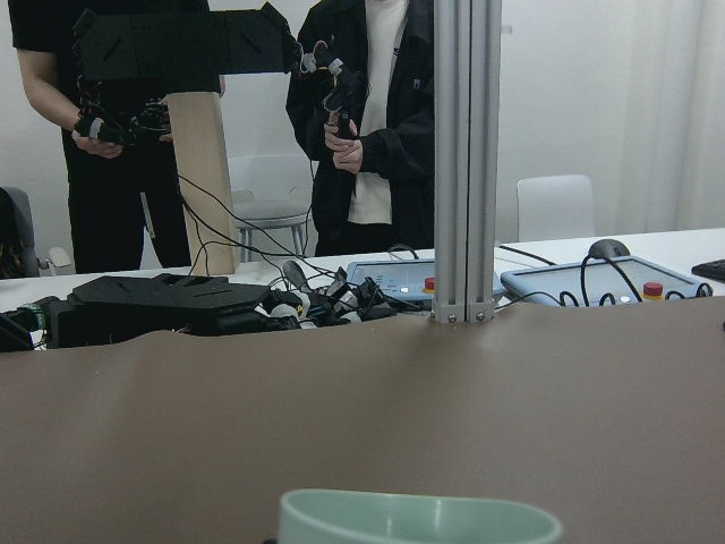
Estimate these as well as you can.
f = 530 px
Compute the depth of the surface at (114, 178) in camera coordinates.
about 157.0 cm
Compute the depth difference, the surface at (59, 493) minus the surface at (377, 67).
about -106.9 cm
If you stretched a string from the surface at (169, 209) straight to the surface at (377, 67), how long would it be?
about 76.6 cm
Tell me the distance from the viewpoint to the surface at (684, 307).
about 62.9 cm
